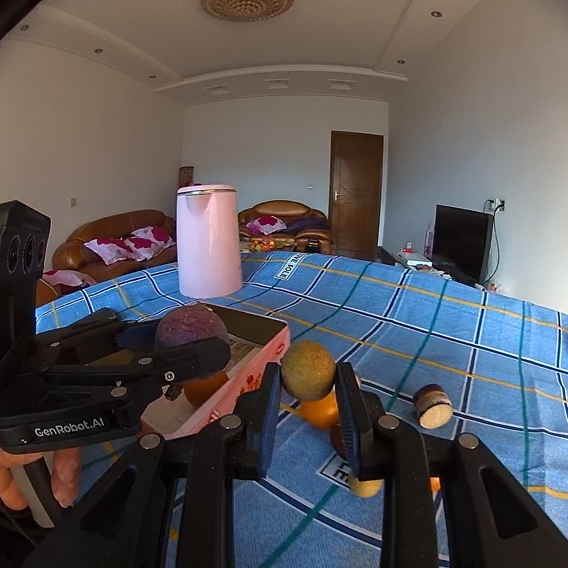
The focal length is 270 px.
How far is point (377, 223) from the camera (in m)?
4.369
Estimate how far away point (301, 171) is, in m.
4.018
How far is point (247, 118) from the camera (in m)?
3.665
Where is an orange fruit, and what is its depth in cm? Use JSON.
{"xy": [320, 413], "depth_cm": 21.3}
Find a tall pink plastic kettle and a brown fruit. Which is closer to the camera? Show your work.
Tall pink plastic kettle: at (206, 209), depth ≈ 44.1 cm
Brown fruit: at (306, 363), depth ≈ 10.9 cm
Compare the depths: 10.9 < 44.1
Answer: brown fruit
